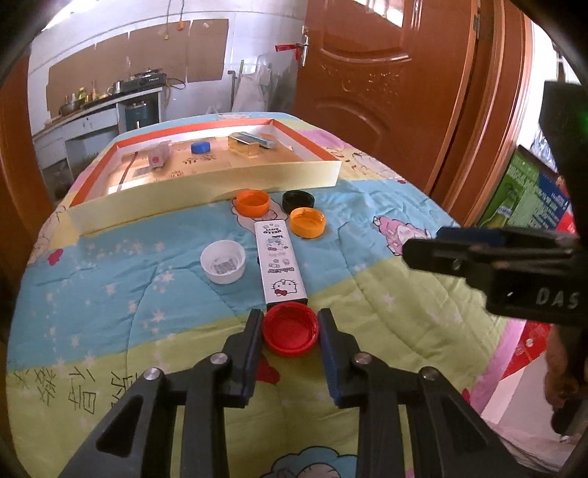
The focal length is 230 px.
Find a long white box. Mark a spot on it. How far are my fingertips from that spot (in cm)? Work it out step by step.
Where the fingertips would meet: at (291, 316), depth: about 13.1 cm
Long white box: at (280, 262), depth: about 14.9 cm
Ahead = object depth - fingertip depth = 14.9 - 13.1 = 1.8 cm
Right of the fingertips: about -0.7 cm
Down from the fingertips: about -3.1 cm
Straight-line distance = sqrt(ahead^2 + right^2 + down^2) = sqrt(1.8^2 + (-0.7)^2 + (-3.1)^2) = 3.7 cm
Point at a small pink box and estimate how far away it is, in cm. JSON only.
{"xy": [160, 157], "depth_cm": 24.0}
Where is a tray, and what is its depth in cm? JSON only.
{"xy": [206, 189], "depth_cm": 19.4}
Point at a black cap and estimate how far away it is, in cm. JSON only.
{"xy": [298, 200], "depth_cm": 20.7}
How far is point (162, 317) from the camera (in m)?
0.119
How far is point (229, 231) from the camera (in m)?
0.178
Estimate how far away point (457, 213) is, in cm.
49.5
